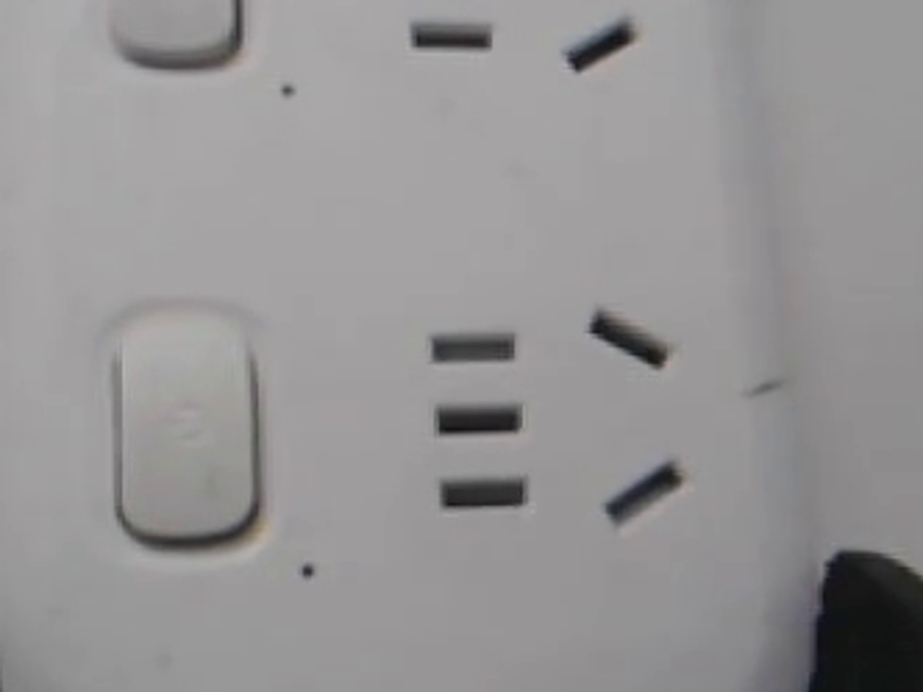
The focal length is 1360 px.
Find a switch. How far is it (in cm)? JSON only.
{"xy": [184, 376], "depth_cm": 11.4}
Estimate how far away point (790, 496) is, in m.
0.121
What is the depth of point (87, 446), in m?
0.112
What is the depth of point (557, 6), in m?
0.128
